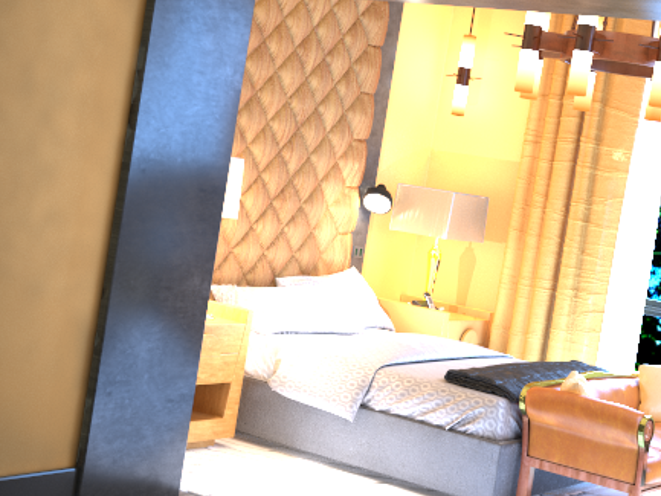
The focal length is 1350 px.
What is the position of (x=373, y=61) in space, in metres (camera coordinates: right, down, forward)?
(0.26, -1.15, 8.29)

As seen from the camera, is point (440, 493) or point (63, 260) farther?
point (440, 493)

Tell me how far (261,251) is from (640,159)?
7.87 feet

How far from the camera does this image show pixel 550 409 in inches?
240

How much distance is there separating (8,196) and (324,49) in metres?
3.58

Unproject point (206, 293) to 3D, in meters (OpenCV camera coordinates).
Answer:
(-0.50, 0.19, 5.53)

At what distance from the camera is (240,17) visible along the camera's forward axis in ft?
17.8

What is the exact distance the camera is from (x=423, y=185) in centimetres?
923

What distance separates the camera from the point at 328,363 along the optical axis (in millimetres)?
6667

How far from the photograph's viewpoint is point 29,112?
4.65 metres

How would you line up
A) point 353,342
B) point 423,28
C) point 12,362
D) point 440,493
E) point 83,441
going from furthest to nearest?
point 423,28, point 353,342, point 440,493, point 83,441, point 12,362

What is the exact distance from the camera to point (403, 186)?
8.53 metres

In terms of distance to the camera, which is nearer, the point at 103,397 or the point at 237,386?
the point at 103,397

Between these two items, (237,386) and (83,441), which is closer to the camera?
(83,441)

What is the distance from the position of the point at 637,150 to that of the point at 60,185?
444 centimetres

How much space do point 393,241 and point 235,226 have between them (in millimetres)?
1817

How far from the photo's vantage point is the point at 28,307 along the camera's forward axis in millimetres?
4790

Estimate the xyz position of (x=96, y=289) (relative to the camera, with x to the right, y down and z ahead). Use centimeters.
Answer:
(-87, 15, 506)

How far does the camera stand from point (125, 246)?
509 cm

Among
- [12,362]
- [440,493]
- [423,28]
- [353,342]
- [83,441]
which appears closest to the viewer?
[12,362]

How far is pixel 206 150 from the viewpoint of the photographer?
5.38 meters

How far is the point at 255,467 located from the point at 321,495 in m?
0.47

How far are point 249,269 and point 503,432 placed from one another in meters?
2.06
